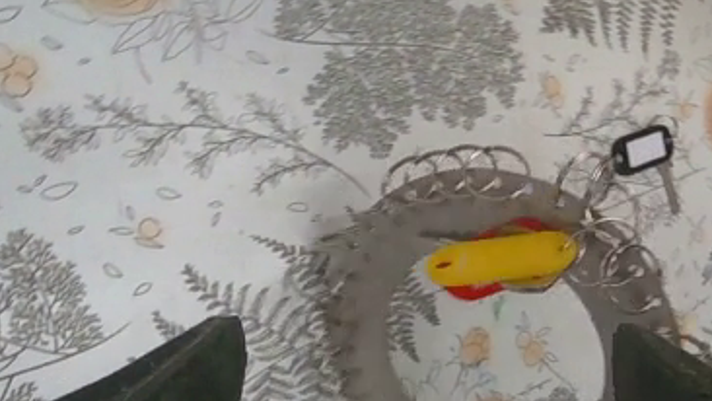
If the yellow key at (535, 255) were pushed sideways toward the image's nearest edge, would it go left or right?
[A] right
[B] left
[A] right
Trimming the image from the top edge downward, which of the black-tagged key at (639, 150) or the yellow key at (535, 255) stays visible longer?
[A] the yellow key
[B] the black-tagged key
[A] the yellow key
